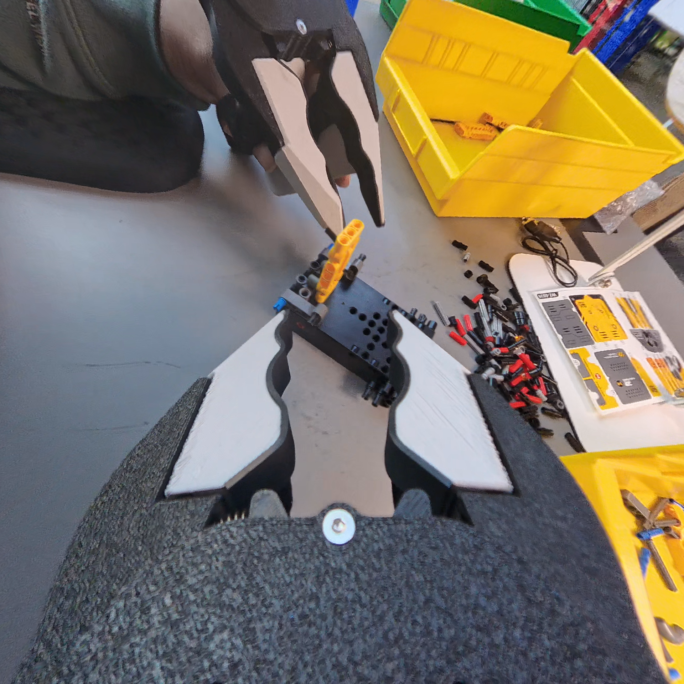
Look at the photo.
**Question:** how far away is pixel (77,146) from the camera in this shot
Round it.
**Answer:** 0.20 metres

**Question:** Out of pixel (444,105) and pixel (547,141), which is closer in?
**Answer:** pixel (547,141)

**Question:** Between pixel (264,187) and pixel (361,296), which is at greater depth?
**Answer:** pixel (264,187)

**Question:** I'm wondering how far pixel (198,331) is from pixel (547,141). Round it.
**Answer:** 0.32 metres

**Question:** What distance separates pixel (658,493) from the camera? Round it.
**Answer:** 0.23 metres

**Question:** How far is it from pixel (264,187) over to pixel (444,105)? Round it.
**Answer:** 0.30 metres

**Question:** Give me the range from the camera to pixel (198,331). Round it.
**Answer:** 0.19 metres

